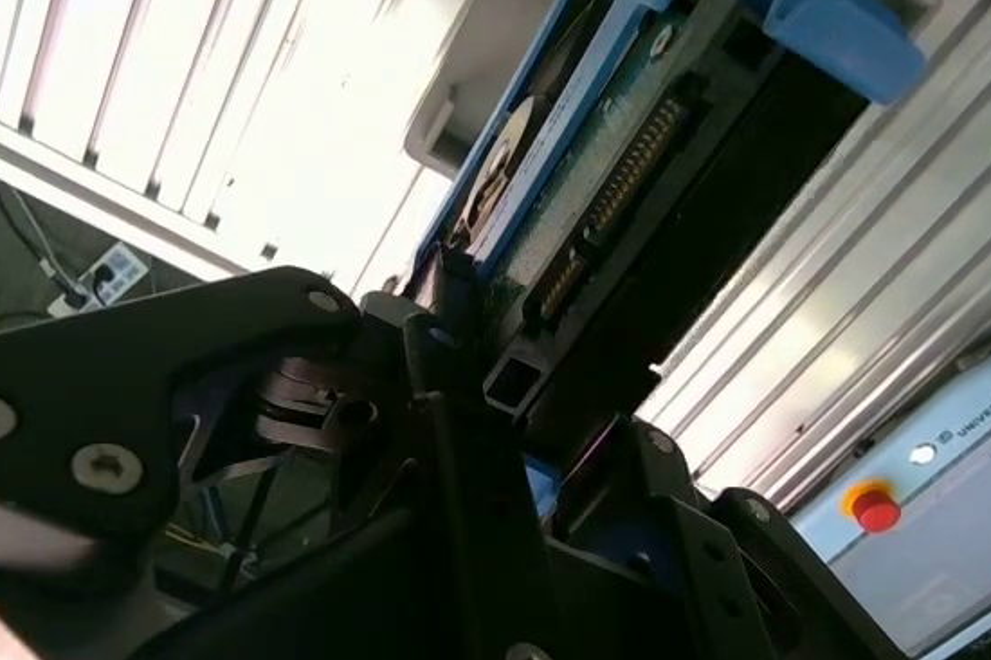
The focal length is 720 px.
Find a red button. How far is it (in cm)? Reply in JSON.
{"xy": [874, 511], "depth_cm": 49.7}
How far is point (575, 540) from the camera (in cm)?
12.5
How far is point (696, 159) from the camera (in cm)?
10.7
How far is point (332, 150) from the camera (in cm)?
43.6
